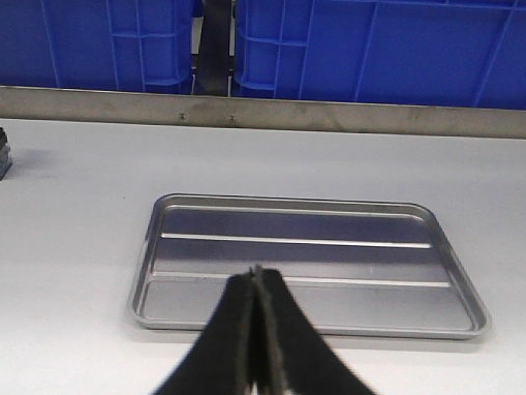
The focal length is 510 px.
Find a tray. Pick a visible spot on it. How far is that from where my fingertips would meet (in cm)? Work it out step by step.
Where the fingertips would meet: pixel (259, 310), depth ≈ 11.7 cm
Tray: pixel (369, 268), depth ≈ 38.0 cm
Ahead = object depth − fingertip depth = 38.0 − 11.7 = 26.3 cm
Right of the fingertips ≈ 8.9 cm
Down from the fingertips ≈ 4.0 cm
Total distance = √(ahead² + right² + down²) = √(26.3² + 8.9² + 4.0²) = 28.1 cm
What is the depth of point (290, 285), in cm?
35.9
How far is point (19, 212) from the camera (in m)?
0.421
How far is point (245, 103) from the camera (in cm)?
56.6
